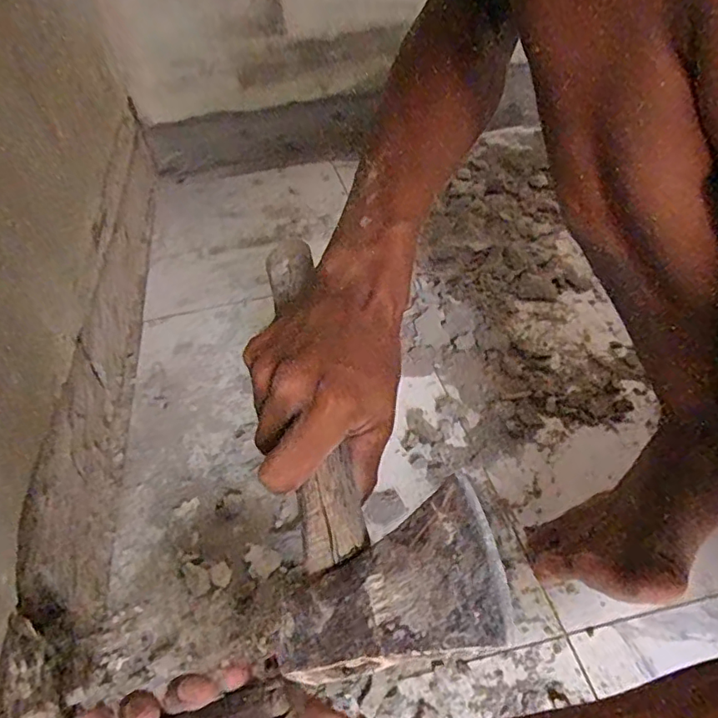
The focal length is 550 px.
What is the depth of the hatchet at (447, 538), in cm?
29.3
